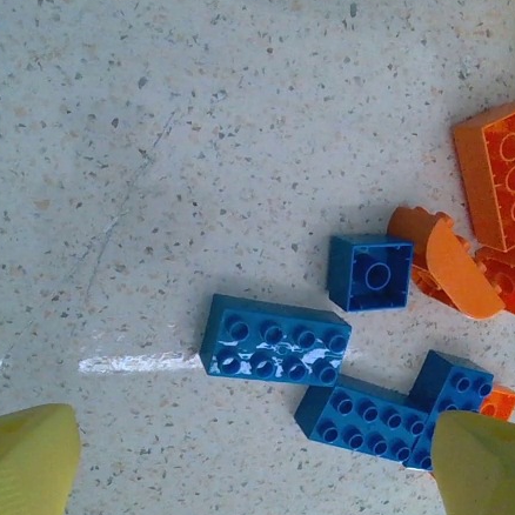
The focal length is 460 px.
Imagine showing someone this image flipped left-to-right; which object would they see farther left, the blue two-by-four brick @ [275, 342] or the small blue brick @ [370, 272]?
the small blue brick
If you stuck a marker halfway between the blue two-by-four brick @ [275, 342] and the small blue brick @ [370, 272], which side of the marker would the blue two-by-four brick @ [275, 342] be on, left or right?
left
